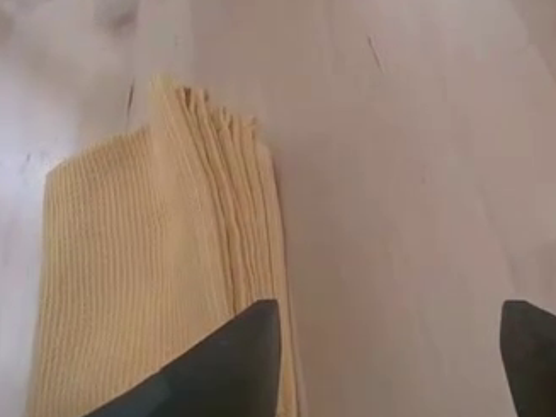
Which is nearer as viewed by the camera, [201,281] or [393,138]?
[201,281]

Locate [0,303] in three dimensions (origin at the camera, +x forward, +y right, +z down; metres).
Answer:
(0.346, -0.165, 0.058)

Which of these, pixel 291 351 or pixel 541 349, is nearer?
pixel 541 349

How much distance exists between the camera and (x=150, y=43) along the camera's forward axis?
1.351 ft

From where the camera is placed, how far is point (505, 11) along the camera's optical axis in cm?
27.2

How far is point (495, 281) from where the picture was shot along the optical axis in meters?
0.205

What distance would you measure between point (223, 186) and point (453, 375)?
0.439ft

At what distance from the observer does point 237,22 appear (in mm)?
374

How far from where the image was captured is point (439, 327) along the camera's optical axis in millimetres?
208

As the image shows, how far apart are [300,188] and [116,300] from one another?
10.5 cm

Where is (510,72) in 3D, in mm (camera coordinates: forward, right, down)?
(252, 110, -64)

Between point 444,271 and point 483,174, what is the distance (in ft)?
0.157

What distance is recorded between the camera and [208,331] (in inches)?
8.27

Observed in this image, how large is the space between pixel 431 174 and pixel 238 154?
0.315 feet

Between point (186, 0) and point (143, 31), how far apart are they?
0.126 feet

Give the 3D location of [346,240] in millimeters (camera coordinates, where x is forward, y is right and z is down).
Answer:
(249, 31, 15)

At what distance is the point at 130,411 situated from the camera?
6.5cm

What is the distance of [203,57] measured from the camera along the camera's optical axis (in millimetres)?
374

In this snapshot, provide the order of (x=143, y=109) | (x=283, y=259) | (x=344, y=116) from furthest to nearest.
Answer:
1. (x=143, y=109)
2. (x=344, y=116)
3. (x=283, y=259)

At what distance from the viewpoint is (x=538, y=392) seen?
8.1 centimetres

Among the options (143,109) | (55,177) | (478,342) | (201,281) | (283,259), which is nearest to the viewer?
(478,342)

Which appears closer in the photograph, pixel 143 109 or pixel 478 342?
pixel 478 342

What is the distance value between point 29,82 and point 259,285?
322 mm
